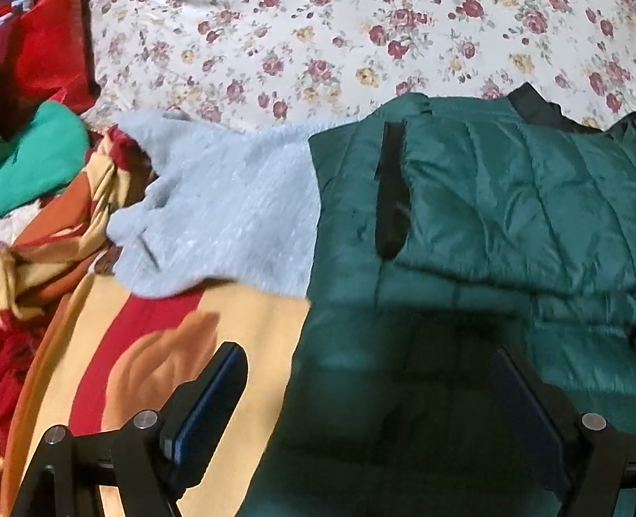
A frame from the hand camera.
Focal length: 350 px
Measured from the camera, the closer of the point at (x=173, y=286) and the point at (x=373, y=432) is the point at (x=373, y=432).
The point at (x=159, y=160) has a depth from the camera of 37 cm.
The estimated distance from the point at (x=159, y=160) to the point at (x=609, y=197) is 43 cm.
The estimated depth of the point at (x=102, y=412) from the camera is 20 cm.
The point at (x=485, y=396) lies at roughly 15 cm from the camera.
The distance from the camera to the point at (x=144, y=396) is 21 cm.
